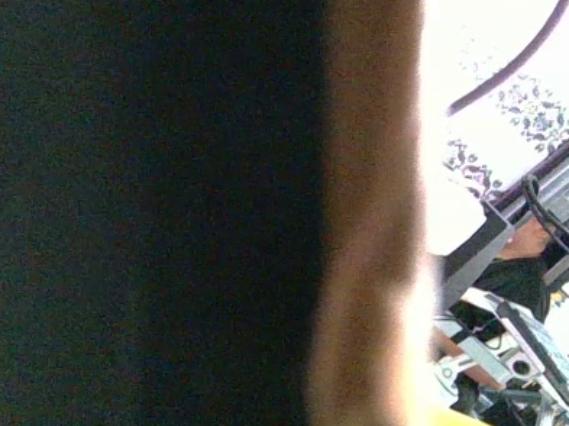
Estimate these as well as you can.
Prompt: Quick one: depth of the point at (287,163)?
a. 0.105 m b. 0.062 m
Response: b

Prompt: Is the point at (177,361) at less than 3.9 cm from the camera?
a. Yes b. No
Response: b

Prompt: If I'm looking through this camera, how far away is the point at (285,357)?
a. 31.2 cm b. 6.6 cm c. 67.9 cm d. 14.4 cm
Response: b

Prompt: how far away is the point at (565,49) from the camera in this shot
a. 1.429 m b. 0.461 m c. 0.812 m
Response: c

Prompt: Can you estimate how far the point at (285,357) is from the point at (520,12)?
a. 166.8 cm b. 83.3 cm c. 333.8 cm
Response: b

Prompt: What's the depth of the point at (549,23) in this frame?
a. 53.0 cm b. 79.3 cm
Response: b

